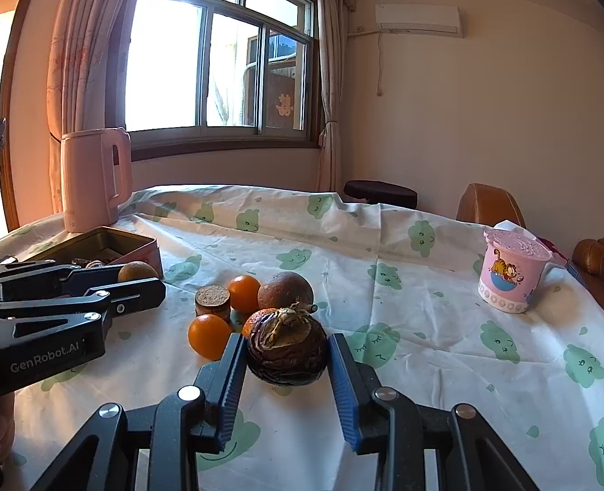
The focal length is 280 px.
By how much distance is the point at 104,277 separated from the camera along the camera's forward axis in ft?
0.482

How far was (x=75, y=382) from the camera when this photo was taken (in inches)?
5.45

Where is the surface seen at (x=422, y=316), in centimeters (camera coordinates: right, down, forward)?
(12.8, 7.2, 26.4)

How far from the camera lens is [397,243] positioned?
399 mm

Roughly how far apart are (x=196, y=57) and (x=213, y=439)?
184.5 centimetres

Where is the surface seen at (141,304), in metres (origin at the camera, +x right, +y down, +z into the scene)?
(-0.092, 0.032, 0.136)

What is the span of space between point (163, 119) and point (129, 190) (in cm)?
109.2

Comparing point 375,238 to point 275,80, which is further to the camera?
point 275,80

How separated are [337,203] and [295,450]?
1.261ft

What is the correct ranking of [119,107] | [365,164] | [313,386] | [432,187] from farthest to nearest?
[365,164]
[432,187]
[119,107]
[313,386]

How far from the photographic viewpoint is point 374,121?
2.349 meters

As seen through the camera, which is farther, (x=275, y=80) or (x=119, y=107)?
(x=275, y=80)

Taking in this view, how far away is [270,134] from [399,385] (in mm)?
2071

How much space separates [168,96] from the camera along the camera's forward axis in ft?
4.159

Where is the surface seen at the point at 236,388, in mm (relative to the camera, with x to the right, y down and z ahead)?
(-23, 51, 87)

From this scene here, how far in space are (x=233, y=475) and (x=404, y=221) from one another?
40.8cm

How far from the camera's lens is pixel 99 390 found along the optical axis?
0.141m

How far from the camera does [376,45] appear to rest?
6.777 ft

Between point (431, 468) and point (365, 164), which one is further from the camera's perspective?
point (365, 164)

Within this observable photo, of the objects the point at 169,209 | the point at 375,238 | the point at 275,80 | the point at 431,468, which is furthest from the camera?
the point at 275,80

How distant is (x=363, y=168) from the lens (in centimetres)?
253.4

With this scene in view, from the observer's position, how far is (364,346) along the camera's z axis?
0.217m

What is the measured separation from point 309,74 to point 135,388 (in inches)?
101.07
